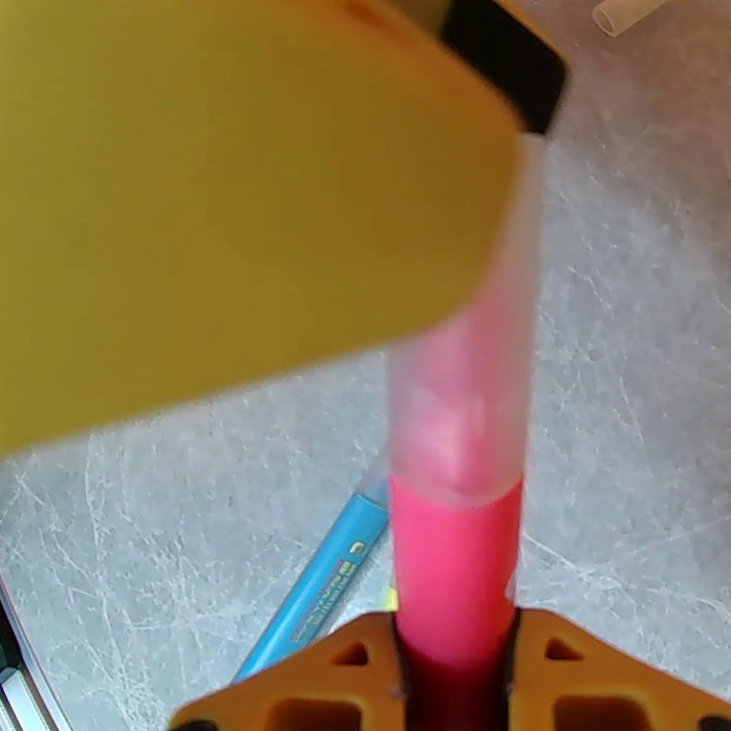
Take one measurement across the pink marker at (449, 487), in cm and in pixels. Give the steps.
Actual span ≈ 1.4 cm
Edges: (389, 484), (524, 492)
Span in pixels = sqrt((524 - 389)^2 + (492 - 484)^2) = 135 px
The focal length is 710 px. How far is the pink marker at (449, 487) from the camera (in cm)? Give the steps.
Depth = focal length * actual span / span in pixels = 710 * 1.4 / 135 = 7.4 cm
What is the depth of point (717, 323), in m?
0.22
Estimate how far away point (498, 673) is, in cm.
7.7
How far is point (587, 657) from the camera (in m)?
0.07
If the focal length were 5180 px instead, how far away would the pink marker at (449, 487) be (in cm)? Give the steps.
Depth = focal length * actual span / span in pixels = 5180 * 1.4 / 135 = 53.7 cm
